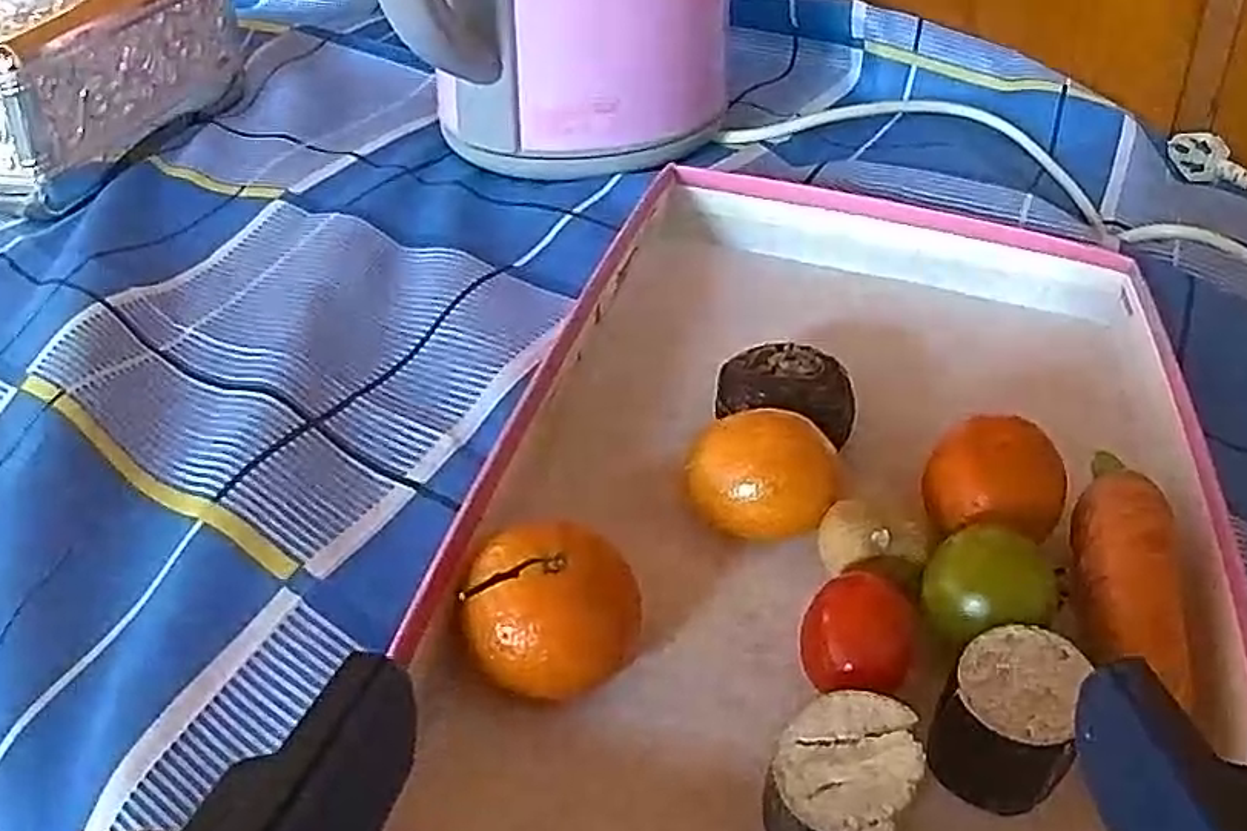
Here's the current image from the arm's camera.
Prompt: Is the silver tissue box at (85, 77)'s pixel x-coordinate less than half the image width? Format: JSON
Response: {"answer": "yes"}

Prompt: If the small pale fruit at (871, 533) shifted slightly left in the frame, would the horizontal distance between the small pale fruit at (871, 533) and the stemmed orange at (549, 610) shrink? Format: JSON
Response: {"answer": "yes"}

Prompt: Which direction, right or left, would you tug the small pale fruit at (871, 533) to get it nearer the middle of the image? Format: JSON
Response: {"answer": "left"}

